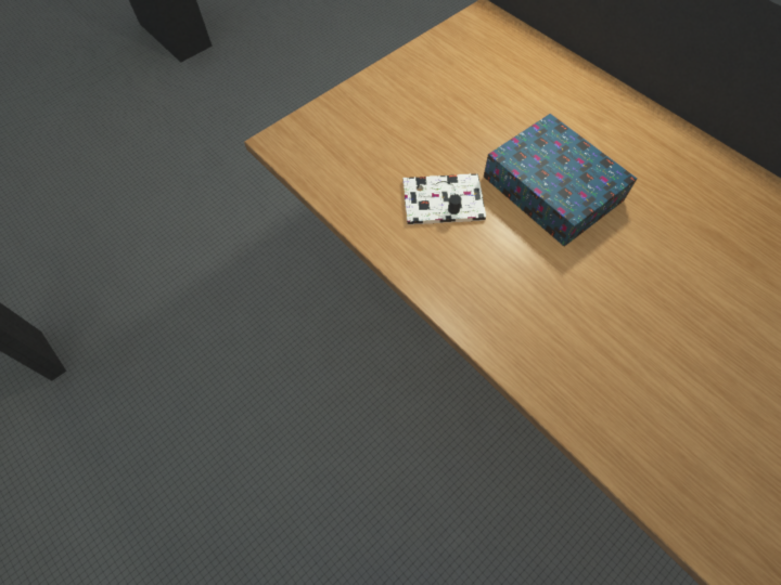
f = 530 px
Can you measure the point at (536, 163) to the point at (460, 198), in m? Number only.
0.184

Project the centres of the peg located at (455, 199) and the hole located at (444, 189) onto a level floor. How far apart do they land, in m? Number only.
0.060

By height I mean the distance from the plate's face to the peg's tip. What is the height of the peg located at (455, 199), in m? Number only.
0.037

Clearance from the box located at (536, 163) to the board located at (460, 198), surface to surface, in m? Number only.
0.013

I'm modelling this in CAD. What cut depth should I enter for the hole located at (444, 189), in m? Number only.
0.004

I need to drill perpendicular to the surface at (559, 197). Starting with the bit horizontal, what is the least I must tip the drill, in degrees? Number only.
90

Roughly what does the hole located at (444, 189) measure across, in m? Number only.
0.050

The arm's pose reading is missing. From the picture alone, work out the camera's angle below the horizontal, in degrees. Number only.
61

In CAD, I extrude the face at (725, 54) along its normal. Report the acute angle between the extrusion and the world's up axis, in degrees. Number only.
90

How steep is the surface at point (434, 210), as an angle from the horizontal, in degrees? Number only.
0

